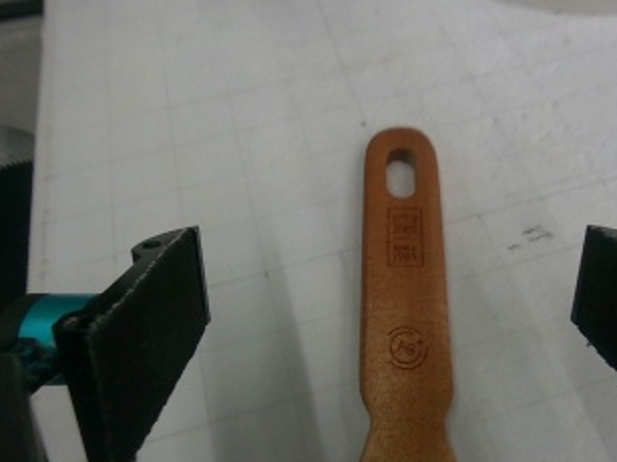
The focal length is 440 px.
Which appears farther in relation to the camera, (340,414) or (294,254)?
(294,254)

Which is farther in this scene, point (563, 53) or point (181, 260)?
point (563, 53)

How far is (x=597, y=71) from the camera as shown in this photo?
0.165 metres

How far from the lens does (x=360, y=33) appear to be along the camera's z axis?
186 mm

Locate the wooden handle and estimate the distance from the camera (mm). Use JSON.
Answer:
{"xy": [404, 292], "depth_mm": 123}

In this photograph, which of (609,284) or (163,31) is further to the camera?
(163,31)

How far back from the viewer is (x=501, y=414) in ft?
0.371

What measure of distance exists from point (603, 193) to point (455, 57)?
79 mm

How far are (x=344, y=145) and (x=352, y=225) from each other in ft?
0.110

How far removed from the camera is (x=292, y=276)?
138mm

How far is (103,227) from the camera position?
154 millimetres

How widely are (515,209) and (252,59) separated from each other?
121mm

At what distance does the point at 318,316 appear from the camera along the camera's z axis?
0.132m

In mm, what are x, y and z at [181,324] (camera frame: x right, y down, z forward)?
(-25, 18, 88)

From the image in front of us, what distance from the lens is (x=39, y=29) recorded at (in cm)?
120.3

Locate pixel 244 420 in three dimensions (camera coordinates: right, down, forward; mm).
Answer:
(-17, 52, 121)

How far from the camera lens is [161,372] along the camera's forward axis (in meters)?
0.079

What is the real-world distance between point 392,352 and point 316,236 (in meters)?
0.046
